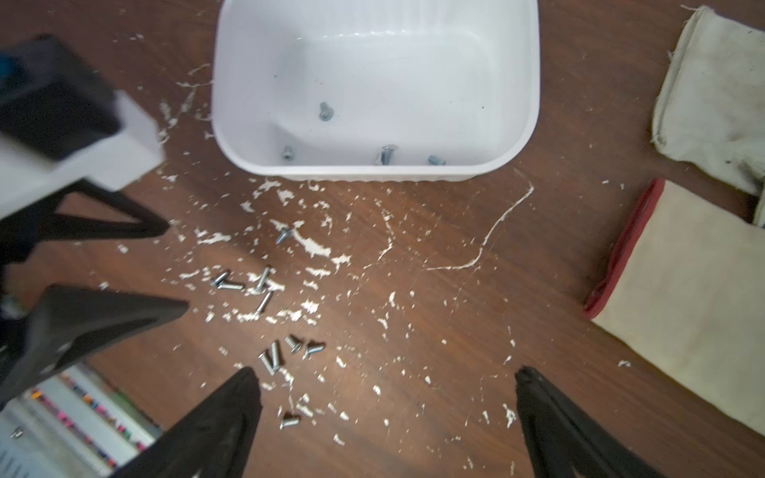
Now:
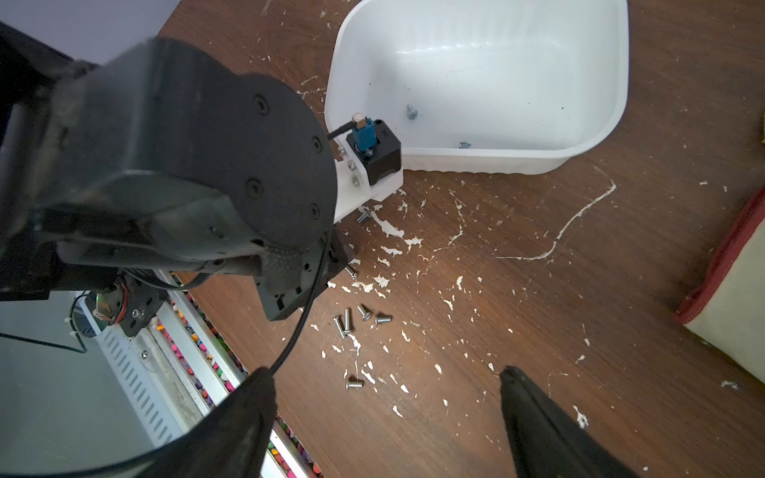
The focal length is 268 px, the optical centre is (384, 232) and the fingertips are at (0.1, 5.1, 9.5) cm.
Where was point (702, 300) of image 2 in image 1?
[605, 294]
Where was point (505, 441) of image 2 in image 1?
[446, 447]
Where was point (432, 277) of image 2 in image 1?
[363, 296]
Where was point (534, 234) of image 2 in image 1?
[462, 241]
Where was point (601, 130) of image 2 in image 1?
[519, 139]
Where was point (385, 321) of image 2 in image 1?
[317, 350]
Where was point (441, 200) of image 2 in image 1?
[367, 211]
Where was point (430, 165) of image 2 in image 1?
[351, 178]
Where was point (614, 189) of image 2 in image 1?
[531, 191]
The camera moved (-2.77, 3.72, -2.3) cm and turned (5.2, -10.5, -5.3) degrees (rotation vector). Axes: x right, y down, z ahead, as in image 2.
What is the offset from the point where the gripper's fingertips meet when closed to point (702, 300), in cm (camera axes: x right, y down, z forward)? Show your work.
In image 1: (605, 294)
Lens distortion: small
Without the rotation = (605, 294) rotated by (-5.2, 10.5, 5.3) degrees = (703, 364)
Parallax in y = 364 − 300 = 64 px
Pixels from centre = 364 − 232 = 132 px
Depth = (focal length × move down − pixels from centre × move ahead) ÷ parallax = (268 × 3.72 − 132 × (-2.3)) ÷ 64 = (996.96 − (-303.6)) ÷ 64 = 1300.56 ÷ 64 = 20.3 cm
Right of the camera ≈ 24.2 cm
Down from the camera ≈ 4.9 cm
From the fingertips = (right, down, depth) − fingertips = (24.2, 4.9, 20.3) − (0.1, 5.1, 9.5) = (24.1, -0.2, 10.8) cm
Between the fingers? no
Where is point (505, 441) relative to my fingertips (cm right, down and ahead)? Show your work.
In image 1: (446, 447)
Lens distortion: small
Without the rotation = (446, 447) rotated by (-5.2, 10.5, 5.3) degrees = (484, 513)
Parallax in y = 513 − 441 = 72 px
Pixels from centre = 513 − 232 = 281 px
Depth = (focal length × move down − pixels from centre × move ahead) ÷ parallax = (268 × 3.72 − 281 × (-2.3)) ÷ 72 = (996.96 − (-646.3)) ÷ 72 = 1643.26 ÷ 72 = 22.8 cm
Right of the camera ≈ 10.3 cm
Down from the camera ≈ 16.7 cm
From the fingertips = (right, down, depth) − fingertips = (10.3, 16.7, 22.8) − (0.1, 5.1, 9.5) = (10.2, 11.6, 13.3) cm
Between the fingers? no
